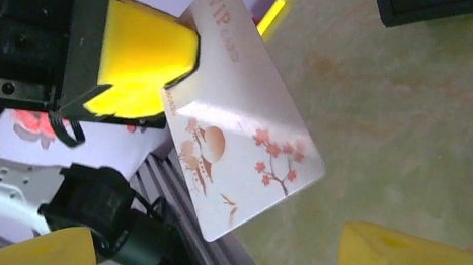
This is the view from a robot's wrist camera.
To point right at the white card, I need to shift 0.9 centimeters to the right and 0.7 centimeters up.
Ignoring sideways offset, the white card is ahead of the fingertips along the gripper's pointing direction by 4.4 centimeters.
